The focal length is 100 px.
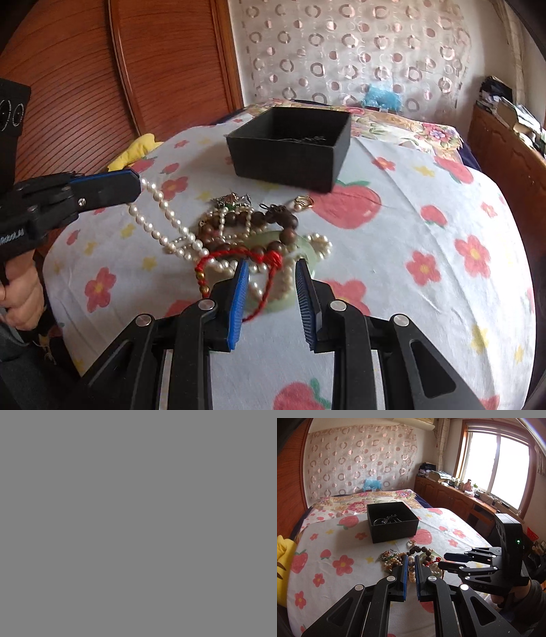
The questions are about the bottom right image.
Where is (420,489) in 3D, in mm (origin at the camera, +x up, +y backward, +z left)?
(927, -2113, -199)

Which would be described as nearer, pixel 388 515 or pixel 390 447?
pixel 388 515

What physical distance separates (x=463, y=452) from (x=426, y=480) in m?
1.030

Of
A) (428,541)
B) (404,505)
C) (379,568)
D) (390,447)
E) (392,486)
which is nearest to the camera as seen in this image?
(379,568)

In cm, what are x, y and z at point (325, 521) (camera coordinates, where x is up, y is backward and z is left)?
(4.4, -29.2, 32.7)

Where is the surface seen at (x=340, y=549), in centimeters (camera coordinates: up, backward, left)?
(-4.4, -21.7, 18.2)

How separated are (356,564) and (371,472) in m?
2.069

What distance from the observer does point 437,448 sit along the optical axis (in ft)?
5.340

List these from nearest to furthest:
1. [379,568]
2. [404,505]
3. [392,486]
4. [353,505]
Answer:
[379,568], [404,505], [353,505], [392,486]

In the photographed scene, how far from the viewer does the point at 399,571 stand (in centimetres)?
9.3

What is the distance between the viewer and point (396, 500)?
1.255 m

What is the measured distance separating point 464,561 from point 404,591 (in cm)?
16.5

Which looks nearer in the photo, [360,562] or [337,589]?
[337,589]

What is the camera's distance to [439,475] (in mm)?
1551

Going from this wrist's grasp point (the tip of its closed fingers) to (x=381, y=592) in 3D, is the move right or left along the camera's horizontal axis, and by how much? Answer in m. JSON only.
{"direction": "left", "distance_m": 0.021}

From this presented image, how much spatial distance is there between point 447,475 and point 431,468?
1.617 feet

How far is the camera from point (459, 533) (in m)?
0.361

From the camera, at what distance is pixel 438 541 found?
307 mm

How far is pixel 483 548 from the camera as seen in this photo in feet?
0.616

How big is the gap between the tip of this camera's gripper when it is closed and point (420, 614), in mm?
111

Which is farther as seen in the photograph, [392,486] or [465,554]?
[392,486]

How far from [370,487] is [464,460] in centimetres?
194.1

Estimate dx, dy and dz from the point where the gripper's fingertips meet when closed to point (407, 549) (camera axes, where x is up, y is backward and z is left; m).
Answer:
(-0.008, -0.134, 0.010)

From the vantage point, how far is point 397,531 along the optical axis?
266mm

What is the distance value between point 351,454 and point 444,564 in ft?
7.082

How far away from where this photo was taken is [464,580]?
12.6cm

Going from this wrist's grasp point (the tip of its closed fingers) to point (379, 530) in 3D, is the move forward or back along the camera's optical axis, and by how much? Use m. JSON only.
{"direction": "forward", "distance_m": 0.107}
